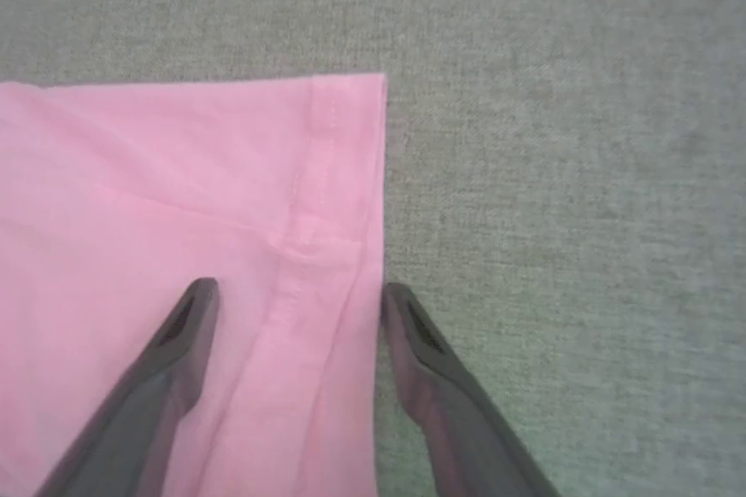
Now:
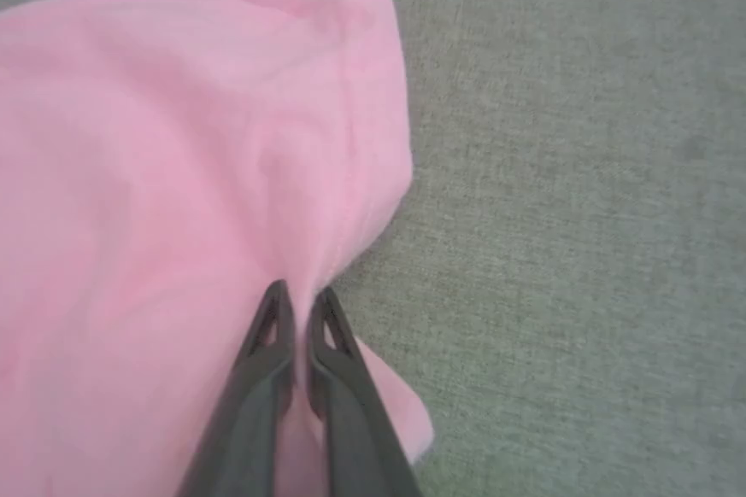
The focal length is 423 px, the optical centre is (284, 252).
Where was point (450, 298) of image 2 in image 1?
[287, 31]
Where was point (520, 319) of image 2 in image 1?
[349, 34]
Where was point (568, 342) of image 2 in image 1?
[392, 42]
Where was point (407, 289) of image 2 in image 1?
[249, 33]
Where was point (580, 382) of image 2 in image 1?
[404, 73]
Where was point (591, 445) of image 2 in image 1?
[416, 120]
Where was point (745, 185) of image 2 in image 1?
out of view
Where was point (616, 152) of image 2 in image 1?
out of view
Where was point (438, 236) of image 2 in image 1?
out of view
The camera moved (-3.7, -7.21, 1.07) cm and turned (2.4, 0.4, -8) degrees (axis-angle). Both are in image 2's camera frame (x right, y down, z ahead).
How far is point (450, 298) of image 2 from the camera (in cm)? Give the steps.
Same point in image 1: (287, 31)
Lens distortion: small
With the camera's turn undone = (287, 31) rotated by (-2.4, -0.4, 8) degrees = (313, 55)
Parallax in y = 55 − 298 = -243 px
Pixels from centre = 55 − 252 = -197 px
Depth = (focal length × move down − pixels from centre × move ahead) ÷ parallax = (423 × (-7.21) − (-197) × 1.07) ÷ (-243) = (-3049.83 − (-210.79)) ÷ (-243) = -2839.04 ÷ (-243) = 11.7 cm
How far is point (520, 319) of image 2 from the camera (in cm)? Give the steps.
Same point in image 1: (349, 34)
Lens distortion: small
With the camera's turn undone = (349, 34) rotated by (-2.4, -0.4, 8) degrees = (373, 67)
Parallax in y = 67 − 319 = -252 px
Pixels from centre = 67 − 252 = -185 px
Depth = (focal length × move down − pixels from centre × move ahead) ÷ parallax = (423 × (-7.21) − (-185) × 1.07) ÷ (-252) = (-3049.83 − (-197.95)) ÷ (-252) = -2851.88 ÷ (-252) = 11.3 cm
